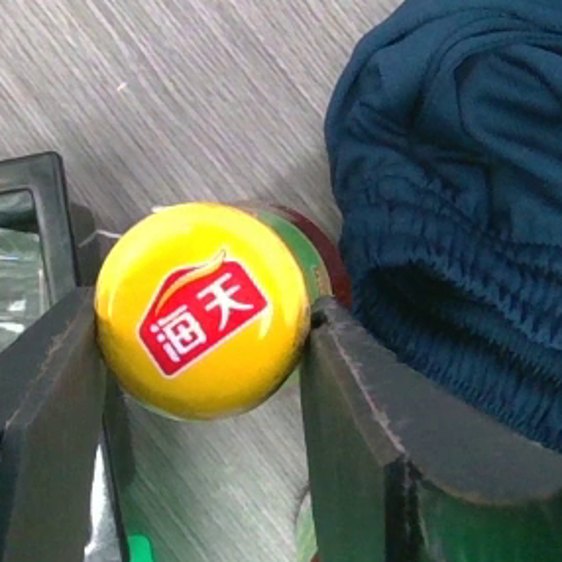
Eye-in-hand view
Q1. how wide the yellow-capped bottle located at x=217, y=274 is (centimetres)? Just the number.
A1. 3.2

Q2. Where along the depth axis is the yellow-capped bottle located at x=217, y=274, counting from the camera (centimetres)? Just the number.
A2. 12.6

